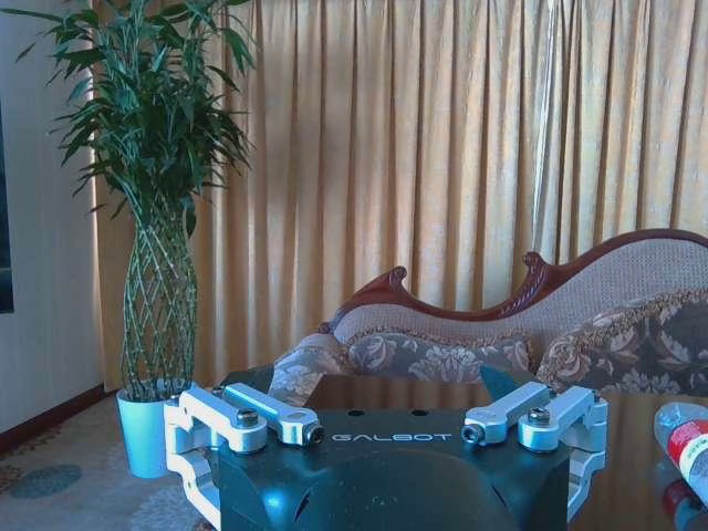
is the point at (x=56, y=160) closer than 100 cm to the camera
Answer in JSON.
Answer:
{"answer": false}
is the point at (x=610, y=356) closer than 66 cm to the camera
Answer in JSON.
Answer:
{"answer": false}
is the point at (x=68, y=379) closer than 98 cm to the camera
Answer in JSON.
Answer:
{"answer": false}
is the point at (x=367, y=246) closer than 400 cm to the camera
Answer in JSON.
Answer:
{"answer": true}
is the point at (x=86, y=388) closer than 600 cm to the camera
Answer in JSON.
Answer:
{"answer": true}
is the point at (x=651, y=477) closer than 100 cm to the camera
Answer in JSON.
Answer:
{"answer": true}
